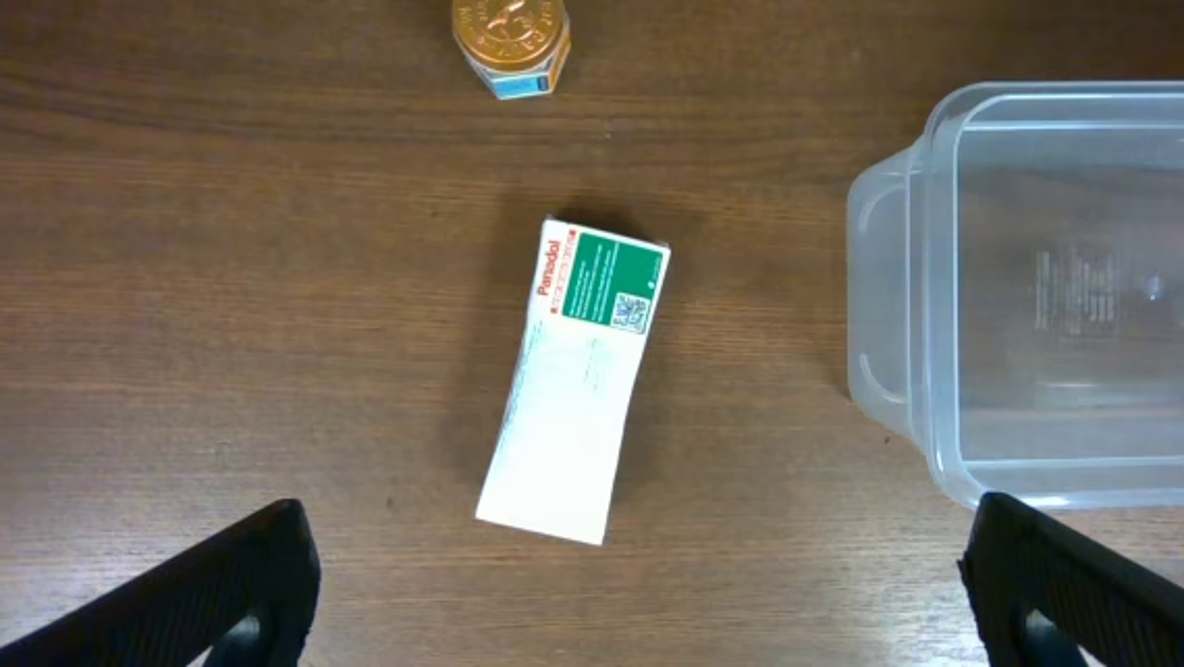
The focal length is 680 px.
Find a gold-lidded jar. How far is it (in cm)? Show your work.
Location: (509, 15)
Opposite edges: (453, 29), (568, 29)
Size in pixels = 568 - 453 = 115 px
Actual size: about 4.1 cm
Depth = focal length * actual size / size in pixels = 680 * 4.1 / 115 = 24.2 cm
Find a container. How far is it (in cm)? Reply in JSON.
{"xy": [1083, 227], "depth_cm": 31.2}
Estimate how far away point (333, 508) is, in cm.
28.5
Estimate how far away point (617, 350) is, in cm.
26.5
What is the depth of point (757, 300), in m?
0.300
